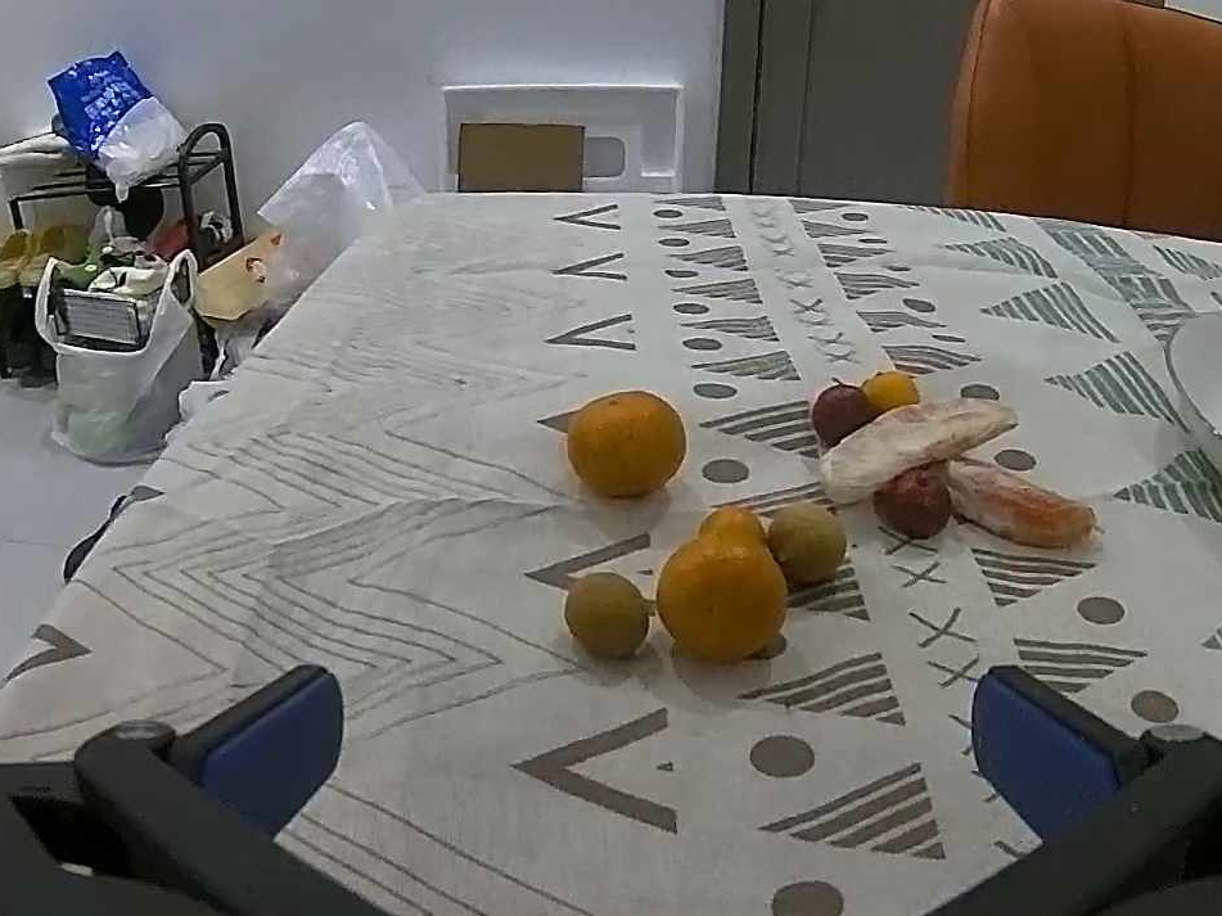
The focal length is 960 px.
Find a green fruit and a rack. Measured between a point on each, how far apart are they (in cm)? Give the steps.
Green fruit: at (603, 607), depth ≈ 29.2 cm
Rack: at (210, 148), depth ≈ 178.7 cm
Offset in the image plane ≈ 115.7 cm
Depth offset = 178.7 − 29.2 = 149.5 cm
Straight-line distance = √(offset in the image plane² + depth offset²) = √(115.7² + 149.5²) = 189.0 cm
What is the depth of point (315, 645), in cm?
29.2
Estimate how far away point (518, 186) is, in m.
1.821
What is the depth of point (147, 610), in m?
0.296
